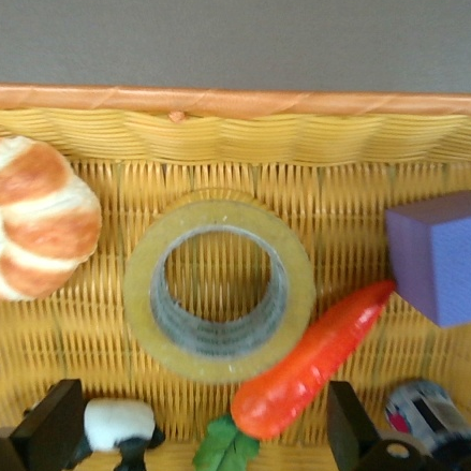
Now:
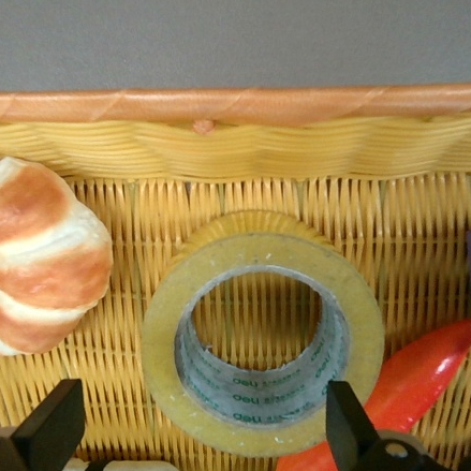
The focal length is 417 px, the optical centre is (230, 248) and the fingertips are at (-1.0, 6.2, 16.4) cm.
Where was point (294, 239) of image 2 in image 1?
[245, 205]
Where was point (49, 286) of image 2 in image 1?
[52, 239]
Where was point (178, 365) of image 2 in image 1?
[153, 306]
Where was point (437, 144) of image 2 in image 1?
[355, 138]
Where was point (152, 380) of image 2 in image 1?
[131, 316]
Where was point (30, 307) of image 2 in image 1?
[35, 255]
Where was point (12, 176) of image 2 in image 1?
[24, 151]
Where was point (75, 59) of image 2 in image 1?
[75, 60]
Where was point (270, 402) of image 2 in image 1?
[227, 343]
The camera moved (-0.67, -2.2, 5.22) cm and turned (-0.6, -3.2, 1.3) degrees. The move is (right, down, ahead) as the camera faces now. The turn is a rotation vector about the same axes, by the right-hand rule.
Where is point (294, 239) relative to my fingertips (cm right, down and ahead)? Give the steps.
In image 1: (245, 205)
Lens distortion: small
Without the rotation = (245, 205) rotated by (0.6, 3.2, -1.3) degrees = (267, 200)
Shift in y = 200 - 239 = -39 px
Pixels from centre = 200 - 248 = -48 px
Depth = (focal length * move down - pixels from centre * move ahead) / shift = (417 * (-2.2) - (-48) * 5.22) / (-39) = (-917.4 - (-250.56)) / (-39) = -666.84 / (-39) = 17.1 cm
Right of the camera = (x - centre x) * depth / focal length = (294 - 230) * 17.1 / 417 = 2.6 cm
Down from the camera = (y - centre y) * depth / focal length = (239 - 248) * 17.1 / 417 = -0.4 cm
From the fingertips = (right, down, depth) - fingertips = (2.6, -0.4, 17.1) - (-1.0, 6.2, 16.4) = (3.6, -6.6, 0.7) cm
Between the fingers? no
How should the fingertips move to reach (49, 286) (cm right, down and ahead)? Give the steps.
In image 1: (52, 239)
Lens distortion: small
Without the rotation = (52, 239) rotated by (0.6, 3.2, -1.3) degrees = (79, 239)
Shift in y = 239 - 286 = -47 px
Pixels from centre = 239 - 248 = -9 px
Depth = (focal length * move down - pixels from centre * move ahead) / shift = (417 * (-2.2) - (-9) * 5.22) / (-47) = (-917.4 - (-46.98)) / (-47) = -870.42 / (-47) = 18.5 cm
Right of the camera = (x - centre x) * depth / focal length = (49 - 230) * 18.5 / 417 = -8.0 cm
Down from the camera = (y - centre y) * depth / focal length = (286 - 248) * 18.5 / 417 = 1.7 cm
From the fingertips = (right, down, depth) - fingertips = (-8.0, 1.7, 18.5) - (-1.0, 6.2, 16.4) = (-7.0, -4.5, 2.1) cm
Between the fingers? no
